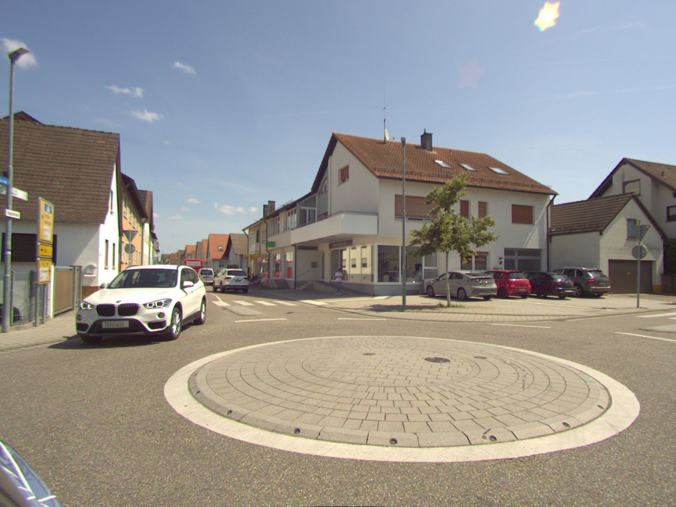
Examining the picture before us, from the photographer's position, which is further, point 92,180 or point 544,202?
point 544,202

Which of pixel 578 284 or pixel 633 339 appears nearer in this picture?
pixel 633 339

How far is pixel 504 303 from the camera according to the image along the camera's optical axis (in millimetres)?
19918

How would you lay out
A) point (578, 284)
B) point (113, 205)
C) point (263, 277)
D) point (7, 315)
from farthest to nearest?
1. point (263, 277)
2. point (578, 284)
3. point (113, 205)
4. point (7, 315)

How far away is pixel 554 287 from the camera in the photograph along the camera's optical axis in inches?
869

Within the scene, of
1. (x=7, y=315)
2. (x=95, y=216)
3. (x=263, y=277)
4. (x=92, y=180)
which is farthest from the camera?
(x=263, y=277)

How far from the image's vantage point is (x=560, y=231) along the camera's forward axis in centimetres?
2803

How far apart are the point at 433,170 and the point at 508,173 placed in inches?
285

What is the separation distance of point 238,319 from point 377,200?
13.4 meters

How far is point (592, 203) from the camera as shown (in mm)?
28535

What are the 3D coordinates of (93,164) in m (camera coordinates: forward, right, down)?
(19.81, -11.37, -4.01)

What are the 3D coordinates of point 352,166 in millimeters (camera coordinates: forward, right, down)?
(27694, 1004, -5562)

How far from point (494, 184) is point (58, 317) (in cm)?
2385

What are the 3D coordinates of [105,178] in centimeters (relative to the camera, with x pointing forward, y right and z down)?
(1948, -1062, -333)

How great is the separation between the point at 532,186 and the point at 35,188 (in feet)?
91.0

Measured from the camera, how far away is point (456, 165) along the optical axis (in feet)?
96.3

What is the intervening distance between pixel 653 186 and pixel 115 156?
1401 inches

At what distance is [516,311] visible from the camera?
15.4 meters

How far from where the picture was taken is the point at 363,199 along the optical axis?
2612 centimetres

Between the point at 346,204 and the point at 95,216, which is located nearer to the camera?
the point at 95,216

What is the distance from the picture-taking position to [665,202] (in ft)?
99.6

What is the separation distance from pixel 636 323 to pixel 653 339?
12.0 ft

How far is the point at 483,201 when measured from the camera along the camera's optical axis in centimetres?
2673
